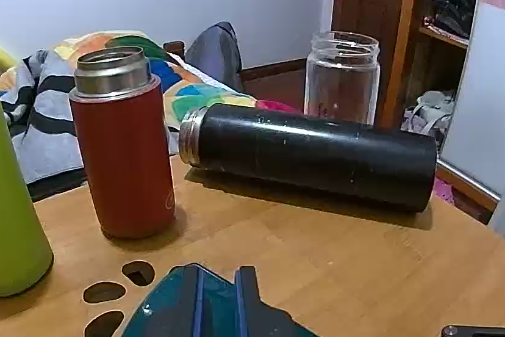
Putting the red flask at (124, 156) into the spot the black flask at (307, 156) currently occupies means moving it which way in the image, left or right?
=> Right.
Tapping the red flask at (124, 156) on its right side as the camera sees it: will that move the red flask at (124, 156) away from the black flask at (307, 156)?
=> Yes.
